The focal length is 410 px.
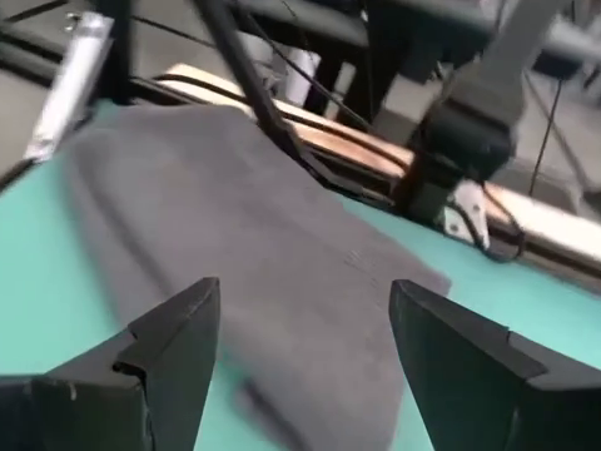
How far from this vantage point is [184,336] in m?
0.07

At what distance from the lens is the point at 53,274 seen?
29.9cm

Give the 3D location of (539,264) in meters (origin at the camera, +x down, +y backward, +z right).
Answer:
(0.047, -0.499, 0.283)

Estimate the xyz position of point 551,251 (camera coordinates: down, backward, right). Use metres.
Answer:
(0.032, -0.514, 0.306)

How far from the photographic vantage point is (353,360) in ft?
1.04

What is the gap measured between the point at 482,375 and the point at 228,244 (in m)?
0.32

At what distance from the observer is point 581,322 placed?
0.45 m

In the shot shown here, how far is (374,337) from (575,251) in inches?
13.25

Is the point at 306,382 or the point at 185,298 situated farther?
the point at 306,382

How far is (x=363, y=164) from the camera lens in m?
0.51

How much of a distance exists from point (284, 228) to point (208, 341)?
0.33 meters

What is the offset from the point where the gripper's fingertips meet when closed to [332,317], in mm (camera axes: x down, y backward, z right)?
(60, -234, 25)

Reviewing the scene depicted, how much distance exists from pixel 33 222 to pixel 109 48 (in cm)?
23.9

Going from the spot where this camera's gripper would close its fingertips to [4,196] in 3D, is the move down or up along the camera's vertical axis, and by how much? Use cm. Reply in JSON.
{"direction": "up", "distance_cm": 4.5}

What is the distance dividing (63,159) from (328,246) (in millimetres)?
288

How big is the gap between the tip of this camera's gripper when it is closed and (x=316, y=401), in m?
0.20

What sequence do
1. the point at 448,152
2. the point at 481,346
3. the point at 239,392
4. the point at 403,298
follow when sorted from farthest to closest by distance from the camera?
the point at 448,152
the point at 239,392
the point at 403,298
the point at 481,346

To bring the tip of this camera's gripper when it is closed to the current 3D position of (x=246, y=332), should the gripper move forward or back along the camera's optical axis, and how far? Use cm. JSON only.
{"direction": "forward", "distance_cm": 19.7}

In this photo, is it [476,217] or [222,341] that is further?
[476,217]

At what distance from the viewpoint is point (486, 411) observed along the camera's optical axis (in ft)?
0.23

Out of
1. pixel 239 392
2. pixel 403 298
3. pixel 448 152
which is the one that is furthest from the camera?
pixel 448 152

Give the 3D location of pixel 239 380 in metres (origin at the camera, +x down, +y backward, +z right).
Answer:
(0.112, -0.285, -0.044)

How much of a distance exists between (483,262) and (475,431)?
445 millimetres

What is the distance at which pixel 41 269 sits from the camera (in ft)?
0.98

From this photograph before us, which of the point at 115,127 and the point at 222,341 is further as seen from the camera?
the point at 115,127

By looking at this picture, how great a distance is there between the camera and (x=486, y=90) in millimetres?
378

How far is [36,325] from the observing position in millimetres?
267
